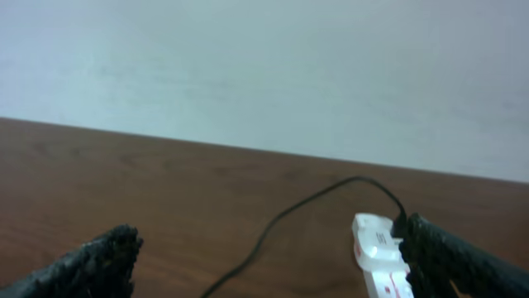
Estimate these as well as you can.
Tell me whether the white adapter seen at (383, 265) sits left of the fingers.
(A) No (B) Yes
A
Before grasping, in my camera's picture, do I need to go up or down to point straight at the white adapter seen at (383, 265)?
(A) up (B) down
B
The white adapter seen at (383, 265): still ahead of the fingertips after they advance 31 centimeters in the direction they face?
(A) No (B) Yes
A
